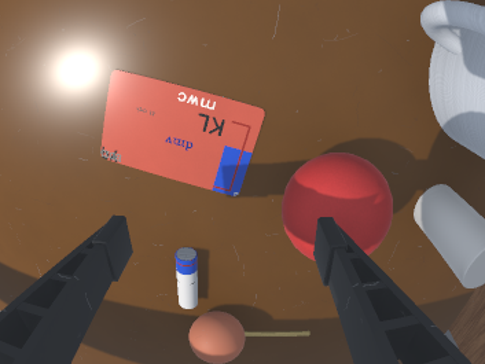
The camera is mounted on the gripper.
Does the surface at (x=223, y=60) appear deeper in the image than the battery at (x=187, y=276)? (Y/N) N.
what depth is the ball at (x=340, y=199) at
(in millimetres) 117 mm.
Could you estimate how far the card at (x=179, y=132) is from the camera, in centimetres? 15.6 cm.
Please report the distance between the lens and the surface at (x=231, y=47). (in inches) 5.3 in.
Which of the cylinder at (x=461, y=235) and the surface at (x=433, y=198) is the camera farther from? The surface at (x=433, y=198).
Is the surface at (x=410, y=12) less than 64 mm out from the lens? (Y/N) N.
